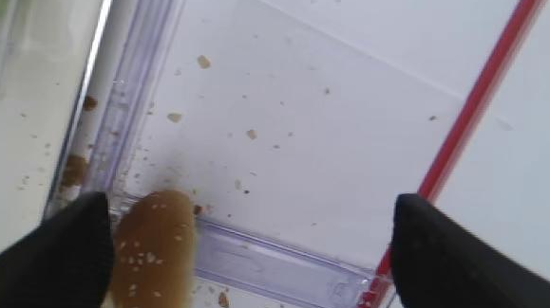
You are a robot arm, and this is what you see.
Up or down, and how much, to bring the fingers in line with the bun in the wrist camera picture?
down: 6.3 centimeters
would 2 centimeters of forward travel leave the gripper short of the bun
yep
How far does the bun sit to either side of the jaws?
left: 4.0 centimeters
